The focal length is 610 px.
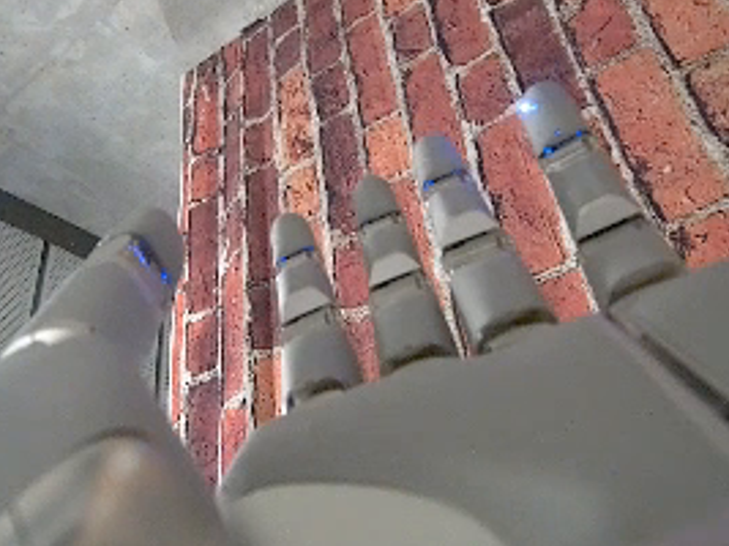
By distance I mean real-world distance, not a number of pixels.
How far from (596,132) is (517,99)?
0.331ft

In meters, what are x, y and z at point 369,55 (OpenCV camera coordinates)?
(0.005, -0.287, 0.853)

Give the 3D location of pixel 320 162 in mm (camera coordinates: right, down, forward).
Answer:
(-64, -143, 831)

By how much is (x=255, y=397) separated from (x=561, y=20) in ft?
1.758

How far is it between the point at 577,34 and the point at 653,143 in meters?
0.160

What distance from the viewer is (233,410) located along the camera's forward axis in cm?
74.7

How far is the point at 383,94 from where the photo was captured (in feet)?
2.664

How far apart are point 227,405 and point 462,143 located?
1.336 feet

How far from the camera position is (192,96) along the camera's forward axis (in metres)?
1.094

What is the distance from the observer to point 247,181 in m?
0.909

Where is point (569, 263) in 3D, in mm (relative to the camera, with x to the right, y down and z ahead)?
(188, -11, 594)

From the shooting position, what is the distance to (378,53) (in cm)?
84.6

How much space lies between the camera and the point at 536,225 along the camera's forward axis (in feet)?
2.046

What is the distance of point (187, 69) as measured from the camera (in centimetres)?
119.9

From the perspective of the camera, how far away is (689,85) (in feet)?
1.943

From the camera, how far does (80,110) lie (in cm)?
125.4
